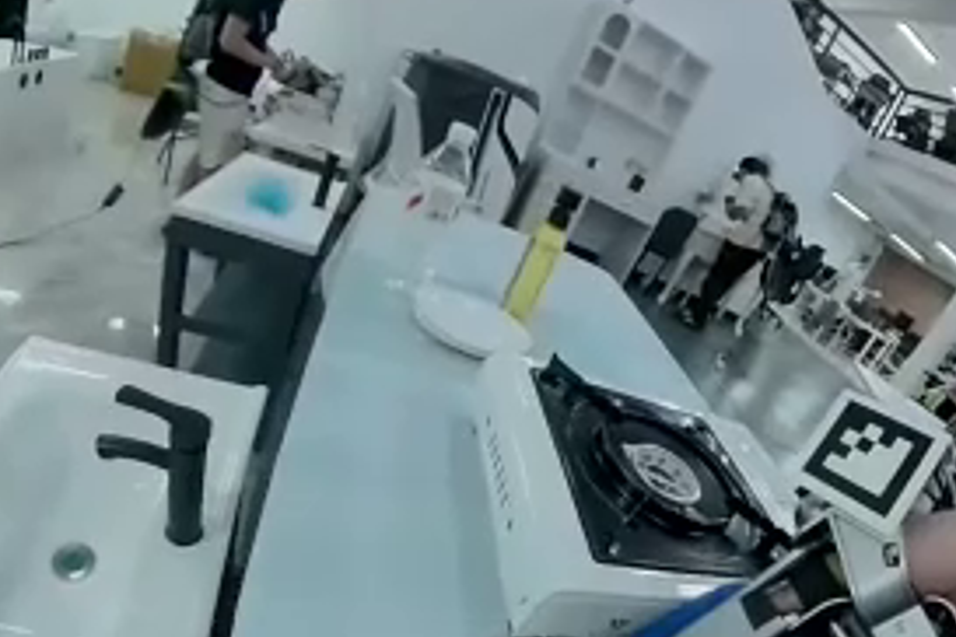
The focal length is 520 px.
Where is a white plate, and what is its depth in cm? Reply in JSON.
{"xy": [456, 316], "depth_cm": 65.2}
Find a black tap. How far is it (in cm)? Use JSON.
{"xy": [183, 449], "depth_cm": 47.4}
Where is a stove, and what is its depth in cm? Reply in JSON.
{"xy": [628, 505], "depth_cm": 37.1}
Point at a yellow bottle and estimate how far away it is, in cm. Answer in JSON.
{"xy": [541, 257], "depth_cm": 71.3}
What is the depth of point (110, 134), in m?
3.314
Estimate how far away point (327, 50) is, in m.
4.701
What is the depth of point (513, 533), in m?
0.339
